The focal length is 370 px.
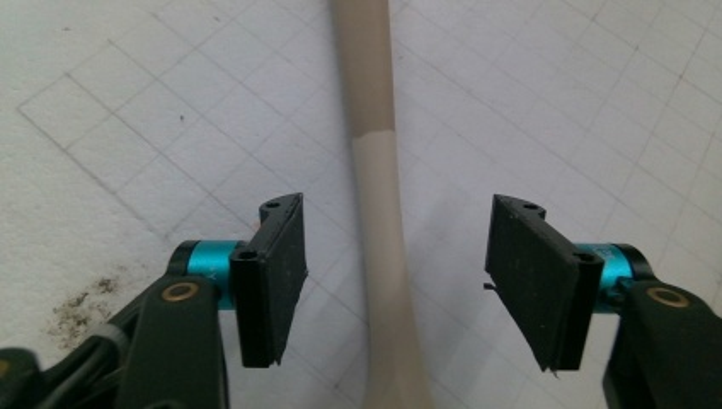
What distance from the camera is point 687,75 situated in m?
0.172

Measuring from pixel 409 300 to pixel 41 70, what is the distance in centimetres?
15.5

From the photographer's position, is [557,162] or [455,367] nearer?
[455,367]

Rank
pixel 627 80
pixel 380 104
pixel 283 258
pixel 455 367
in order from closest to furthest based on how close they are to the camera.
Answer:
pixel 283 258 → pixel 455 367 → pixel 380 104 → pixel 627 80

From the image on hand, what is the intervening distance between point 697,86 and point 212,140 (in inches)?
8.48

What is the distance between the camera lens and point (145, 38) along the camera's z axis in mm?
143

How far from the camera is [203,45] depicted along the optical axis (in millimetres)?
145

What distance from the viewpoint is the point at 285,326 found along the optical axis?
7.8cm

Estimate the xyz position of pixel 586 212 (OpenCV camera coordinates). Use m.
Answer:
(0.087, 0.003, 0.142)

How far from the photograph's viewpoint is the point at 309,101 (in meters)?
0.143

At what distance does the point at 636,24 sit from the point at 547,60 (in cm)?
5.8

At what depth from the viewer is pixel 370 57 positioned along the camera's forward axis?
147mm

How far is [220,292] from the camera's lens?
0.072 metres

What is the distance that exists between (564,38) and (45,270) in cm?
22.2

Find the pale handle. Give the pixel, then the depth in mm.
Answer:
(375, 171), 135 mm

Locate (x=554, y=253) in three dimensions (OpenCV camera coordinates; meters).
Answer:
(0.037, 0.009, 0.071)

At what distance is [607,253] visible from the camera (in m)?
0.076

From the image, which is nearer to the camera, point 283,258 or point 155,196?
point 283,258
